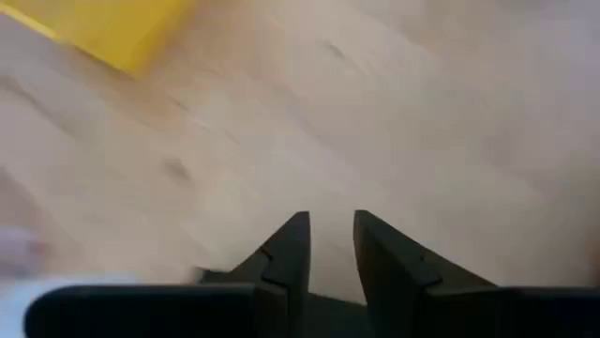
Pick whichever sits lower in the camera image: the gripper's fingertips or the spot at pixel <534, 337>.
the spot at pixel <534, 337>
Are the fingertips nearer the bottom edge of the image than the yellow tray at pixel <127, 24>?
yes
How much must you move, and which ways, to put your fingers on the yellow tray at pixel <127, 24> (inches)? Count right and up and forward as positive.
(-5.2, +3.1, +5.4)
